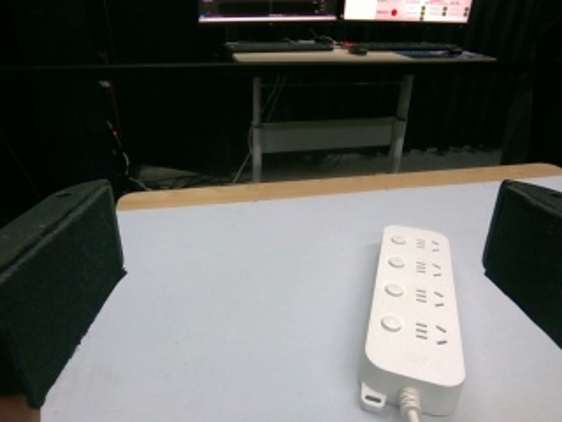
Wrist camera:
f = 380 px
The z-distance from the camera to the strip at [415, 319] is 30.6 centimetres.
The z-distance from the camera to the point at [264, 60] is 138.5 centimetres.
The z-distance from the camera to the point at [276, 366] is 29.7 centimetres.
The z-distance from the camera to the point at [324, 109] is 251.6 centimetres.
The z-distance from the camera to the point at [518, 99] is 154.6 centimetres.
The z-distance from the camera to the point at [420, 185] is 65.8 centimetres.
